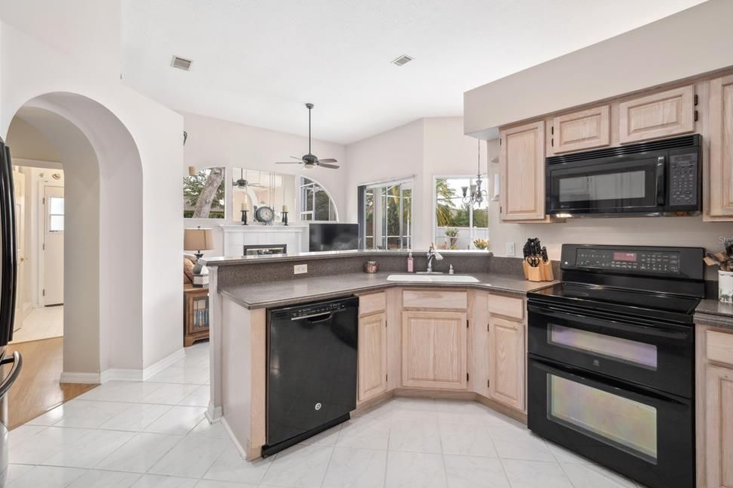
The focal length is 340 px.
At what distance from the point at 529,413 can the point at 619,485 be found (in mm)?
525

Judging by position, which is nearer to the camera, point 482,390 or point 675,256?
point 675,256

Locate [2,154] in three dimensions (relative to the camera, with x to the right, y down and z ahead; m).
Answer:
(-1.47, -0.36, 1.41)

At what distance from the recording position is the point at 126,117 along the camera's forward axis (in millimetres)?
2776

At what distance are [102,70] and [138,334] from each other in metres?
2.11

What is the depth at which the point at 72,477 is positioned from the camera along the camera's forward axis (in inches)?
71.5

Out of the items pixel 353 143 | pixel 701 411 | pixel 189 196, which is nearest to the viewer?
pixel 701 411

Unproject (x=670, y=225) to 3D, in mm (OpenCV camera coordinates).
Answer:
(1924, -117, 2100)

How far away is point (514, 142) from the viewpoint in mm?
2603

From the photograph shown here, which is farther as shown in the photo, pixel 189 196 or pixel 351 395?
pixel 189 196

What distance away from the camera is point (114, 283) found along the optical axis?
9.88 feet

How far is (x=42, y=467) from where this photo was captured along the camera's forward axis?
1.90m

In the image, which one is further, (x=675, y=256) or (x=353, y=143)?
(x=353, y=143)

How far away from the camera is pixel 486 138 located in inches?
119

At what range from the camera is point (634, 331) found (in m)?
1.70

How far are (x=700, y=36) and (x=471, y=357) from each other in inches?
90.9

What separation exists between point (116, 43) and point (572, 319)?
3792 mm

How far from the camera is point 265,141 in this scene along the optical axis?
257 inches

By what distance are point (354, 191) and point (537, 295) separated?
19.0 feet

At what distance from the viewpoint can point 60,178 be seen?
18.8 ft

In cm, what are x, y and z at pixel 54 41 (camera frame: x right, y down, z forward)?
(-201, -131, 223)

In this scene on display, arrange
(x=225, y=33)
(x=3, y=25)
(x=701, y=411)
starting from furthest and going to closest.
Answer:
(x=225, y=33) → (x=3, y=25) → (x=701, y=411)

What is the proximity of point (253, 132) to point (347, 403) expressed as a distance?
5.54m
